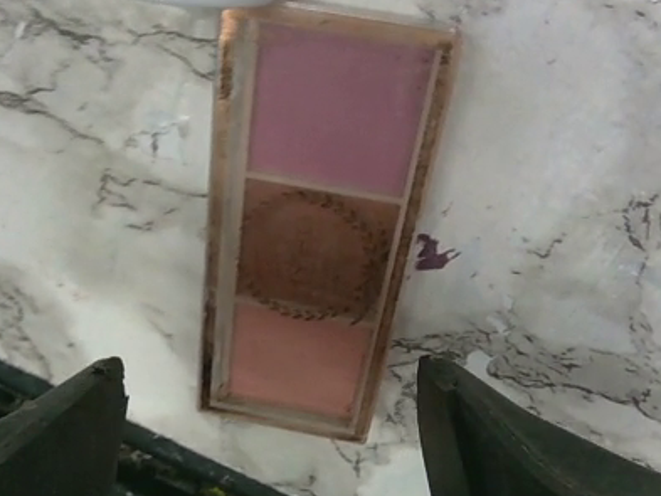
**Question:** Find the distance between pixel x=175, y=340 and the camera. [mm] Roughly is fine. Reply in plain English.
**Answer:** About 177 millimetres from the camera.

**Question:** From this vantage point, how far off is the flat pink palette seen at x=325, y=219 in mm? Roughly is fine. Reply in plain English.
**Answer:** Close to 147 millimetres.

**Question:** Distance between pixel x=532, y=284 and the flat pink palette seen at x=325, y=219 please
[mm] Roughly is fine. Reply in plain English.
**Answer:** My estimate is 52 millimetres.

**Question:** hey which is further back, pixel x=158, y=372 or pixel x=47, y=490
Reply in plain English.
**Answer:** That's pixel x=158, y=372.

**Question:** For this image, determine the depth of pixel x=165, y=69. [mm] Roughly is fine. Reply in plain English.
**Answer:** The camera is 144 millimetres from pixel x=165, y=69.

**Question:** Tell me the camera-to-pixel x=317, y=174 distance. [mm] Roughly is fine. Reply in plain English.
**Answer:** Somewhere near 143 millimetres.

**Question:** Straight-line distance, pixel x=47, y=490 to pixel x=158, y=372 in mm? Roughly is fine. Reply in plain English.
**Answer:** My estimate is 84 millimetres.

